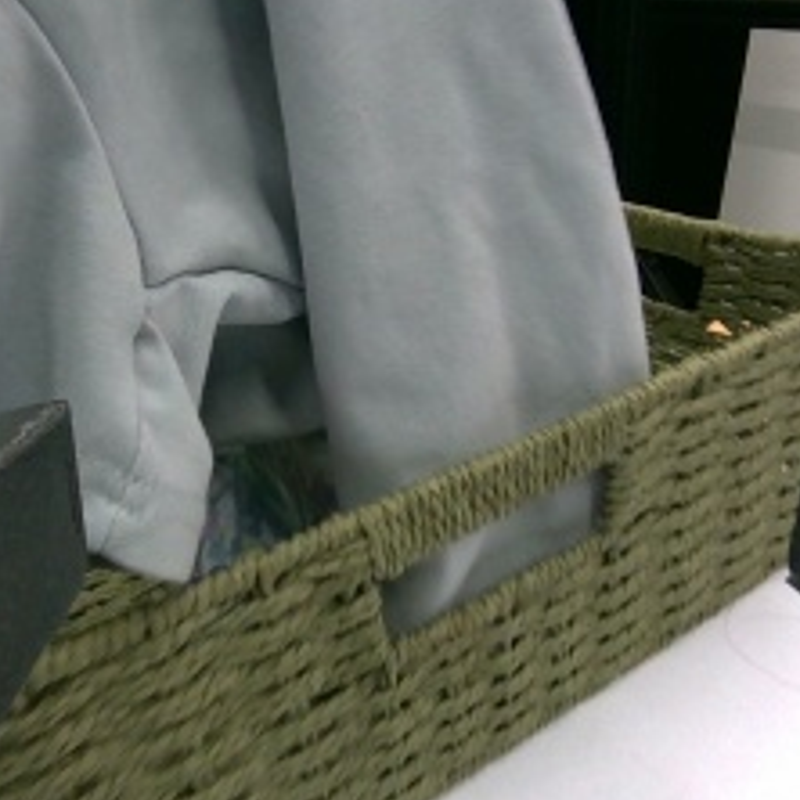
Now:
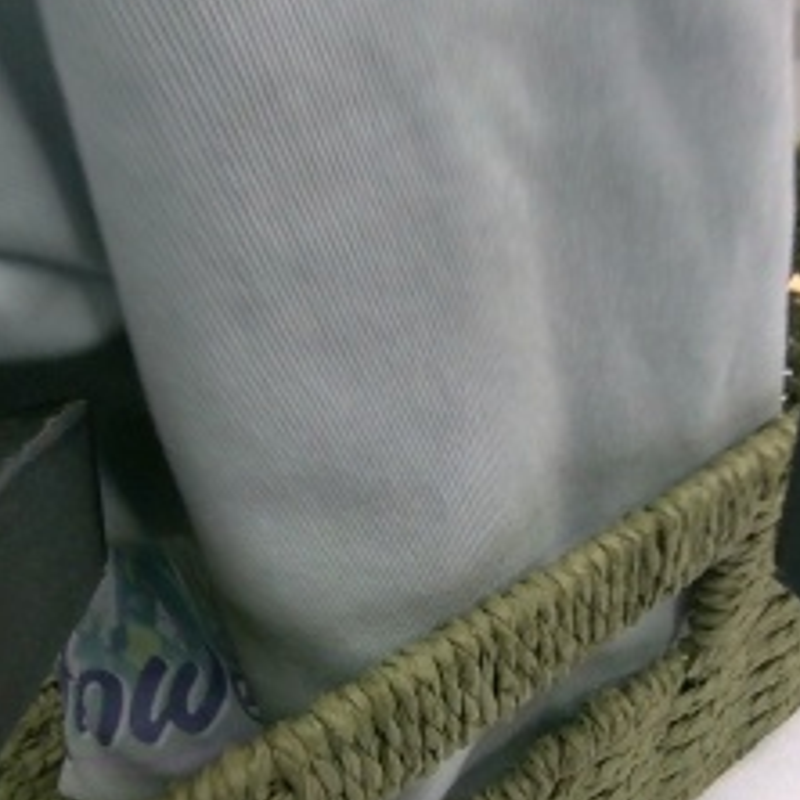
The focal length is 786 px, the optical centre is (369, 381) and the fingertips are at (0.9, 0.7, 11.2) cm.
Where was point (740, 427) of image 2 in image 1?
[622, 383]
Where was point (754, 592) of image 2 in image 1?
[639, 494]
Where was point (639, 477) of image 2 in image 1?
[557, 408]
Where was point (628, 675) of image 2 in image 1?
[564, 542]
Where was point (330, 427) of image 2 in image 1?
[397, 355]
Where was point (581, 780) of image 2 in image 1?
[533, 612]
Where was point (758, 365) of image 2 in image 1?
[628, 347]
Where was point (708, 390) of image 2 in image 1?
[598, 359]
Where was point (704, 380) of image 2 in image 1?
[595, 353]
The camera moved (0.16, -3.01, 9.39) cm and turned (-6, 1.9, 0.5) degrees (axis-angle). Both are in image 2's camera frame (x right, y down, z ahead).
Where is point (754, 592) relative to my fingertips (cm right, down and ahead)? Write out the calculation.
Same point in image 1: (639, 494)
Lens distortion: small
With the camera's turn undone = (639, 494) rotated by (6, -1.9, -0.5) degrees = (608, 408)
Parallax in y = 408 - 592 = -184 px
Pixels from centre = 408 - 381 = 27 px
Depth = (focal length * move down - pixels from centre * move ahead) / parallax = (786 * (-3.01) - 27 * 9.39) / (-184) = (-2365.86 - 253.53) / (-184) = -2619.39 / (-184) = 14.2 cm
Right of the camera = (x - centre x) * depth / focal length = (754 - 369) * 14.2 / 786 = 7.0 cm
Down from the camera = (y - centre y) * depth / focal length = (592 - 381) * 14.2 / 786 = 3.8 cm
From the fingertips = (right, down, depth) - fingertips = (7.0, 3.8, 14.2) - (0.9, 0.7, 11.2) = (6.1, 3.1, 3.0) cm
If I closed now, would that point be between the fingertips? no
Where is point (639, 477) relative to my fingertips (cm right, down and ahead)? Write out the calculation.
Same point in image 1: (557, 408)
Lens distortion: small
With the camera's turn undone = (557, 408) rotated by (6, -1.9, -0.5) degrees = (530, 324)
Parallax in y = 324 - 477 = -153 px
Pixels from centre = 324 - 381 = -57 px
Depth = (focal length * move down - pixels from centre * move ahead) / parallax = (786 * (-3.01) - (-57) * 9.39) / (-153) = (-2365.86 - (-535.23)) / (-153) = -1830.63 / (-153) = 12.0 cm
Right of the camera = (x - centre x) * depth / focal length = (639 - 369) * 12.0 / 786 = 4.1 cm
Down from the camera = (y - centre y) * depth / focal length = (477 - 381) * 12.0 / 786 = 1.5 cm
From the fingertips = (right, down, depth) - fingertips = (4.1, 1.5, 12.0) - (0.9, 0.7, 11.2) = (3.2, 0.8, 0.8) cm
If I closed now, would that point be between the fingertips? maybe
